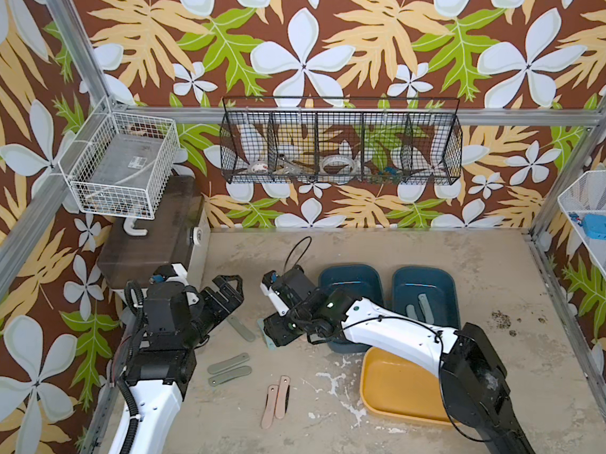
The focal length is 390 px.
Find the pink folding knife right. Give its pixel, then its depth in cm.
(282, 401), 88.7 cm
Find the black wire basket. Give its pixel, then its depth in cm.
(251, 153), 101.9 cm
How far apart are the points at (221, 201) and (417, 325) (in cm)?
81.4
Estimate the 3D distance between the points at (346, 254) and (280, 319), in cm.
42.8
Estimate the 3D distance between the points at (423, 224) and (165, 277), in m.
0.841
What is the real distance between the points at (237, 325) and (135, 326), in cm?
43.5
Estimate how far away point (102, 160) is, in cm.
88.0
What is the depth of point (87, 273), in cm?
88.3
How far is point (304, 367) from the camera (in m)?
0.947
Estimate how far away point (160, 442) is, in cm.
49.6
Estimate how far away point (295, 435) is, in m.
0.845
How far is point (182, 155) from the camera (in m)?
1.056
